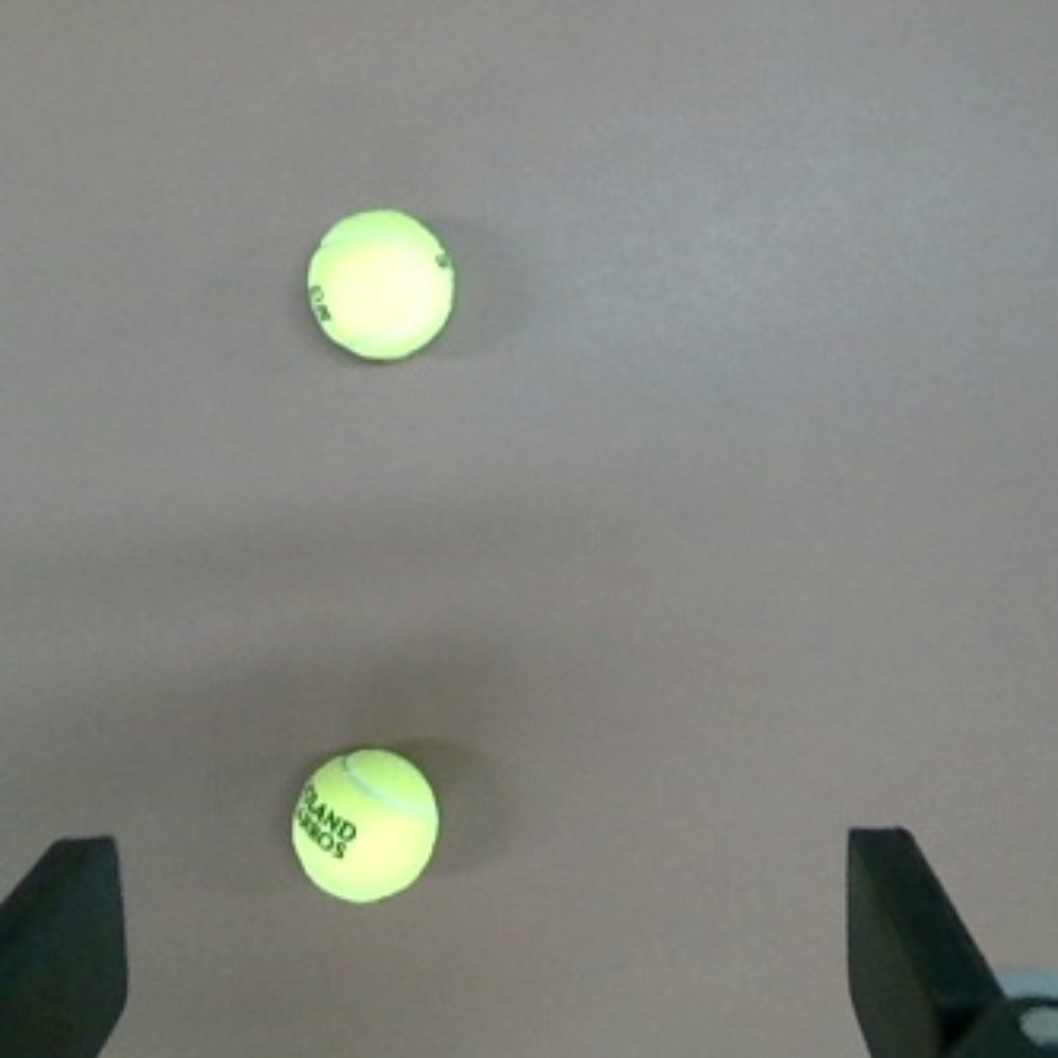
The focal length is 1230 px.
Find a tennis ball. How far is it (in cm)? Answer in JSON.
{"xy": [363, 827], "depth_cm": 54.9}
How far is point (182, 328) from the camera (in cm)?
60.0
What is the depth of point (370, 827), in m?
0.550
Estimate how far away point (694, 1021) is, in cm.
61.7
